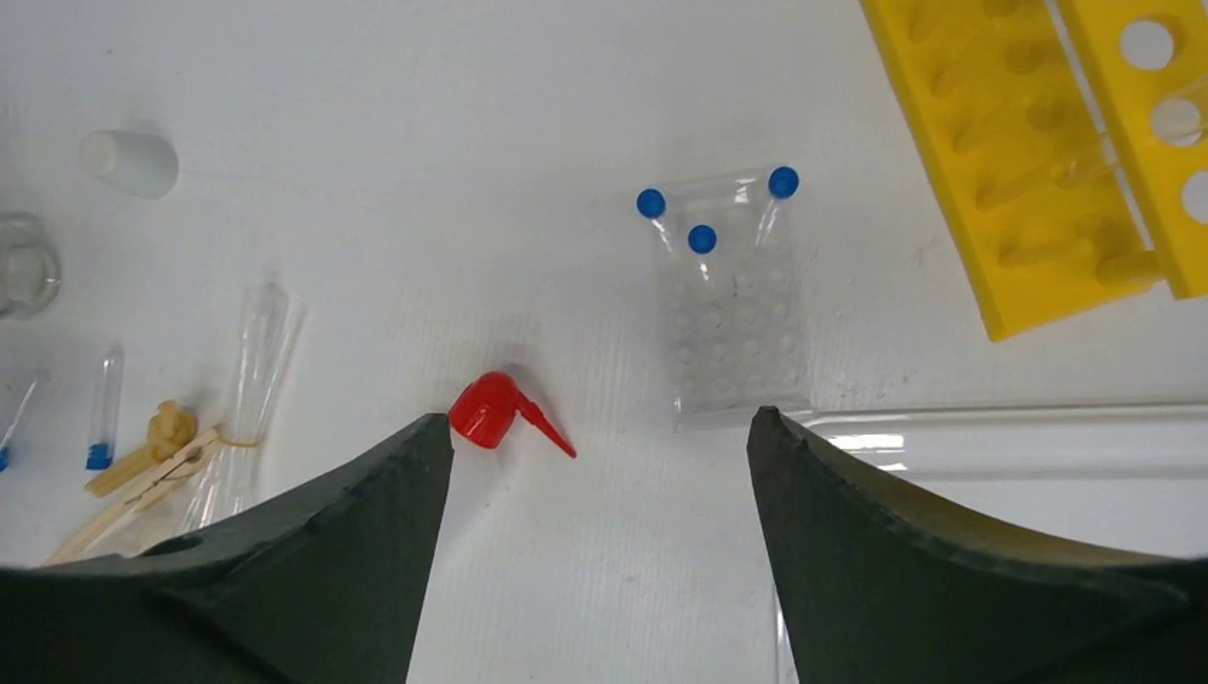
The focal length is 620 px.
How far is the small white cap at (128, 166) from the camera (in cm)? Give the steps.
Real size ≈ 4.2 cm
Edge pixels: (125, 193), (133, 131)
Size in pixels = sqrt((133 - 125)^2 + (193 - 131)^2) = 63 px
Depth = focal length * real size / size in pixels = 620 * 4.2 / 63 = 41.3 cm
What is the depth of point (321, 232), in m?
0.405
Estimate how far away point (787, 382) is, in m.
0.348
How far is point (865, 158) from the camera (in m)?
0.339
